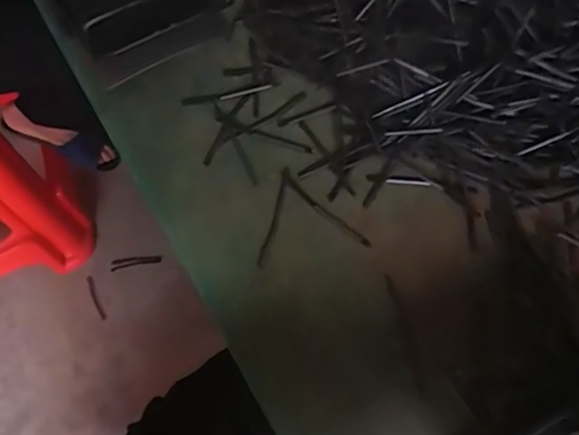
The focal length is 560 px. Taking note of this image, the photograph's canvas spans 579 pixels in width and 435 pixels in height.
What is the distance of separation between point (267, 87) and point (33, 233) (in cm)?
63.2

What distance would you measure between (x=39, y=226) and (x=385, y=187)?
2.489ft

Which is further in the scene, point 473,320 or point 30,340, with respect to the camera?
point 30,340

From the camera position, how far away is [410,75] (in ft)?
1.693

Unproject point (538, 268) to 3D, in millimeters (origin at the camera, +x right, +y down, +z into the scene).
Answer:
(201, 41, 456)

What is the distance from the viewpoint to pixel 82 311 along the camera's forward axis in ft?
3.486

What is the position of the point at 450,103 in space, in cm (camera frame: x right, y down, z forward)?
(14.6, -10.3, 50.9)

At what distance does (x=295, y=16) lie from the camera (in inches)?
21.74

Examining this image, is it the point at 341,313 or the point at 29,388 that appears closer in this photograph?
the point at 341,313

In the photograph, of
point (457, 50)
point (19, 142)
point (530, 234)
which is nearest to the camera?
point (530, 234)

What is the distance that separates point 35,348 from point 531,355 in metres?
0.917

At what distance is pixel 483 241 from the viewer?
468mm

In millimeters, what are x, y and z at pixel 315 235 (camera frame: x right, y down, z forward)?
(22, 15, 476)

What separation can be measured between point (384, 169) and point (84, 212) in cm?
76.1

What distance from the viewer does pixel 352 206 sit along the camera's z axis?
0.490 m

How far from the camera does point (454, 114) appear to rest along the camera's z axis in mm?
513

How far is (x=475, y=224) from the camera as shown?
475mm

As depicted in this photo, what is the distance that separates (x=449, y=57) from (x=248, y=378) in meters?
0.341

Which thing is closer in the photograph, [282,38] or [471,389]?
[471,389]

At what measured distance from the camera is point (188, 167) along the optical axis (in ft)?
1.666

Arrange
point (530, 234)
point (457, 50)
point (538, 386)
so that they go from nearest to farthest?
1. point (538, 386)
2. point (530, 234)
3. point (457, 50)

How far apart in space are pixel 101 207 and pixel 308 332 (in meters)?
0.777

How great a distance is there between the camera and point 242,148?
0.514m
